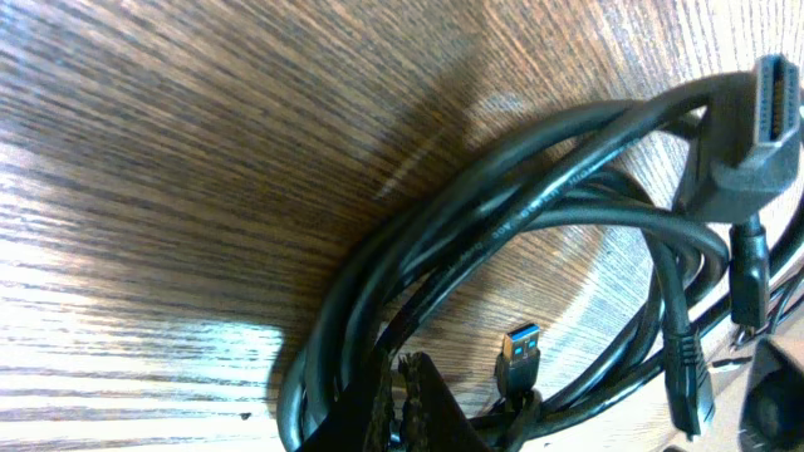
[INFO] the larger plug at (754, 138) fingertip range: 8.4 centimetres
